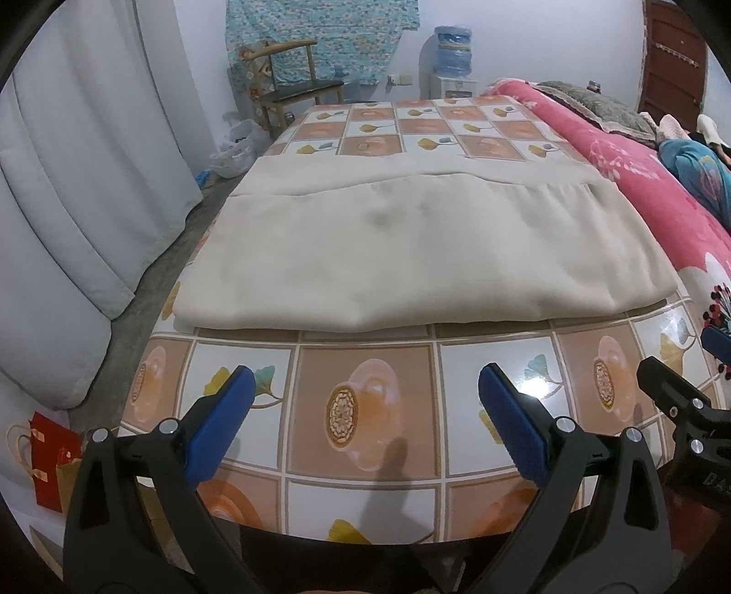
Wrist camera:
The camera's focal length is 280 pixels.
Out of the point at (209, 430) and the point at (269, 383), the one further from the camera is the point at (269, 383).
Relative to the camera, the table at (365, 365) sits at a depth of 19 cm.
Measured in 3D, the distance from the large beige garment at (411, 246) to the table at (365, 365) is 10 cm.
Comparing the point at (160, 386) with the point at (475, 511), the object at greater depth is the point at (160, 386).
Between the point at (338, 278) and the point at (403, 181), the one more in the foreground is the point at (338, 278).
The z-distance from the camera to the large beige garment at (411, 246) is 22 cm.
